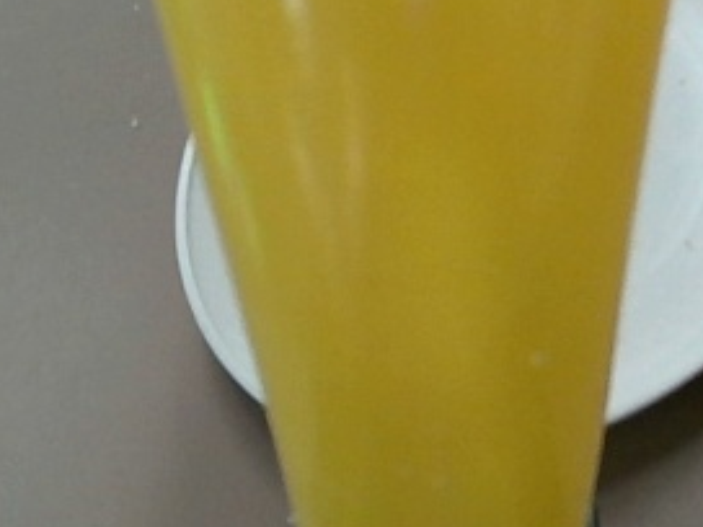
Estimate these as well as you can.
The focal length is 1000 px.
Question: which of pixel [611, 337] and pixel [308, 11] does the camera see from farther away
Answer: pixel [611, 337]

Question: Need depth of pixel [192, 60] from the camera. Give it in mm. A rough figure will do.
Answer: 123

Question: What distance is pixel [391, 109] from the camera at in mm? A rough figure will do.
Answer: 111

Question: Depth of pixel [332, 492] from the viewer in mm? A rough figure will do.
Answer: 115

